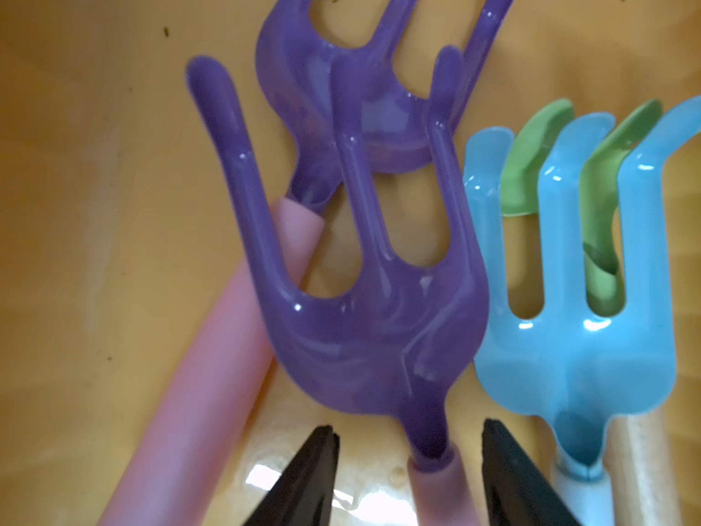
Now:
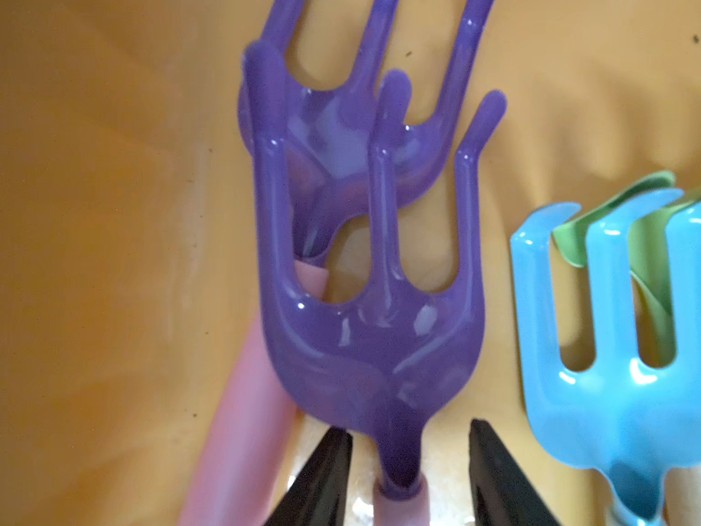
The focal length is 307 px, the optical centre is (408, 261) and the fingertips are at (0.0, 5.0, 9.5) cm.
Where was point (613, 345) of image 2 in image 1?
[562, 294]
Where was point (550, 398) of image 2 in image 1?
[500, 345]
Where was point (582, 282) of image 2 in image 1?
[529, 227]
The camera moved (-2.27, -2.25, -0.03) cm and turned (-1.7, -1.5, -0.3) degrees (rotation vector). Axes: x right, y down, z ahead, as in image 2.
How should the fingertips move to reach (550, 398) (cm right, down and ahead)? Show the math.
In image 1: (500, 345)
Lens distortion: small
With the camera's turn undone = (500, 345) rotated by (1.7, 1.5, 0.3) degrees = (508, 336)
Parallax in y = 336 - 398 = -62 px
Pixels from centre = 336 - 261 = 75 px
Depth = (focal length * move down - pixels from centre * move ahead) / parallax = (307 * (-2.25) - 75 * (-0.03)) / (-62) = (-690.75 - (-2.25)) / (-62) = -688.5 / (-62) = 11.1 cm
Right of the camera: about 5.2 cm
Down from the camera: about 4.6 cm
From the fingertips = (right, down, depth) - fingertips = (5.2, 4.6, 11.1) - (0.0, 5.0, 9.5) = (5.2, -0.4, 1.6) cm
Would closing now pinch that exact spot? no
